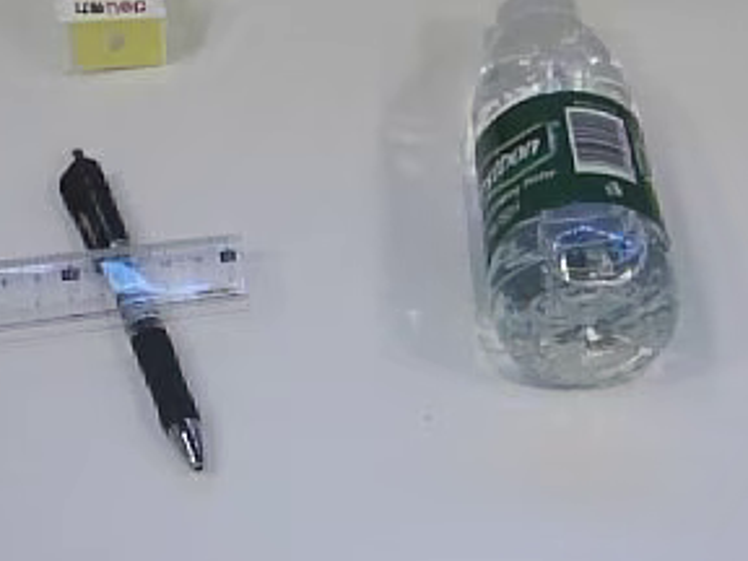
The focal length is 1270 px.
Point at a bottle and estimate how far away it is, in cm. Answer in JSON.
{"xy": [567, 193], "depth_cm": 39.2}
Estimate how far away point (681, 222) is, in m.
0.471
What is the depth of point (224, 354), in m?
0.415
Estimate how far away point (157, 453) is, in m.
0.389
